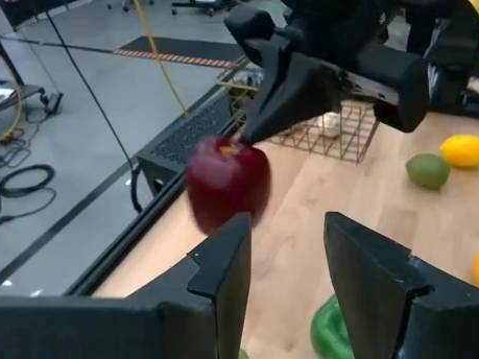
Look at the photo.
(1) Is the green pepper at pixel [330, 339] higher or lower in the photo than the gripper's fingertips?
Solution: lower
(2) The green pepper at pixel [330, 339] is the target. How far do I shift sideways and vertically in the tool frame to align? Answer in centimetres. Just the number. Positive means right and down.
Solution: [5.3, 17.9]
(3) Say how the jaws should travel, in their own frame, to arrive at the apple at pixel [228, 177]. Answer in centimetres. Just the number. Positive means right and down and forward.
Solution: [-3.2, 2.9, 13.0]
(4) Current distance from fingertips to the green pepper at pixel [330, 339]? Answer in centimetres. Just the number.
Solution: 22.7
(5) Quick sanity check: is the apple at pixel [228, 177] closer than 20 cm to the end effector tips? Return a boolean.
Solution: true
